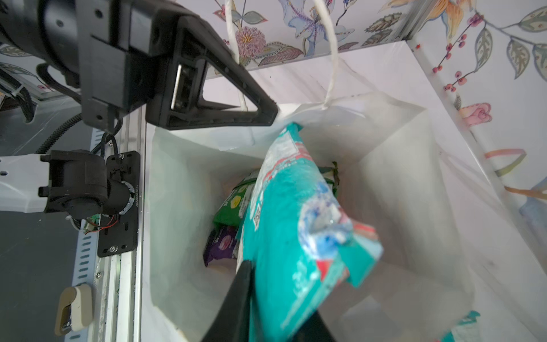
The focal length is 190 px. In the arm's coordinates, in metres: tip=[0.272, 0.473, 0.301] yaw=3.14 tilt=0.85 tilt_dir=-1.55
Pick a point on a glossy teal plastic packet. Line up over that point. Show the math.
Glossy teal plastic packet: at (308, 248)
Where the gripper would land: (264, 270)
Gap right in the image ≈ 0.015 m
Gap up in the image ≈ 0.010 m
Image right, in the arm's axes = (cos(yaw), sin(yaw)) = (cos(3.14), sin(3.14)) = (-1.000, 0.002)
Image up, in the arm's axes = (-sin(yaw), cos(yaw)) = (-0.002, -1.000)
Move = gap right × image right + gap up × image up = 0.015 × (-1.000, 0.002) + 0.010 × (-0.002, -1.000) = (-0.015, -0.010) m
New position = tip + move = (0.272, 0.473) + (-0.015, -0.010) = (0.257, 0.463) m
Length of the move = √((-0.015)² + (-0.010)²) = 0.018 m
Lined up before the move (within 0.02 m)? 0.018 < 0.02, so yes
